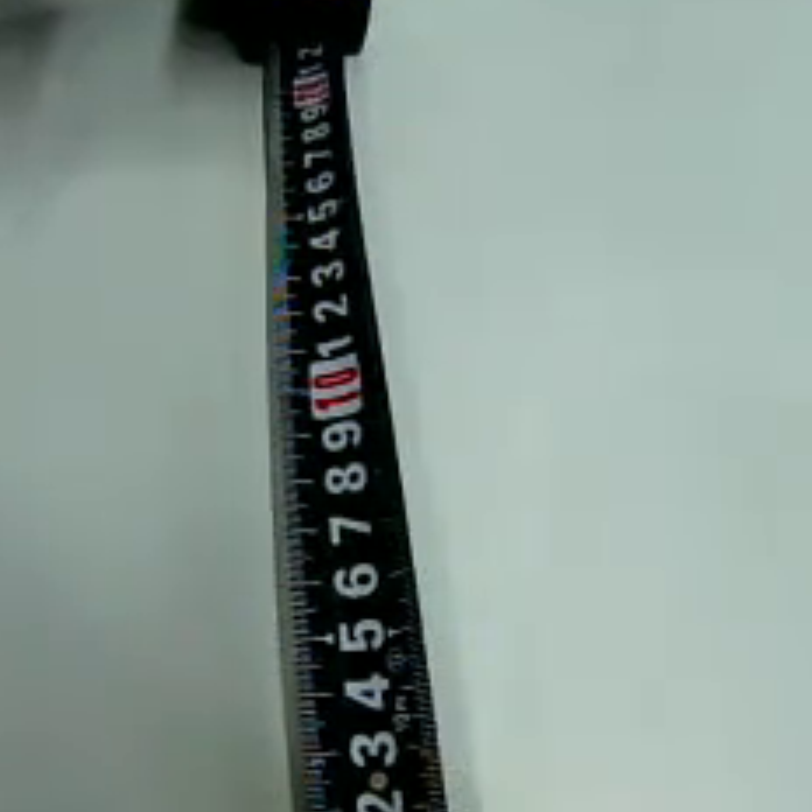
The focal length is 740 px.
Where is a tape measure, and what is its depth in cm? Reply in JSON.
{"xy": [358, 680], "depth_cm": 11.8}
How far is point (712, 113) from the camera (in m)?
0.183
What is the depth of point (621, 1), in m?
0.202
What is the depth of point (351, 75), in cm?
19.1
